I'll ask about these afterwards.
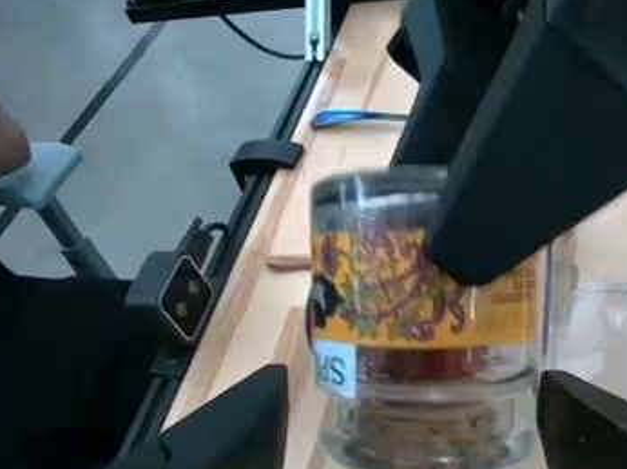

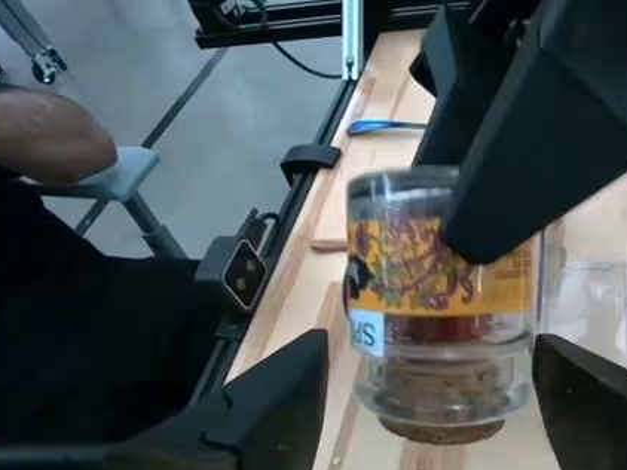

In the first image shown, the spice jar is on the right.
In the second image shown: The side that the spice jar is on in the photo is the right.
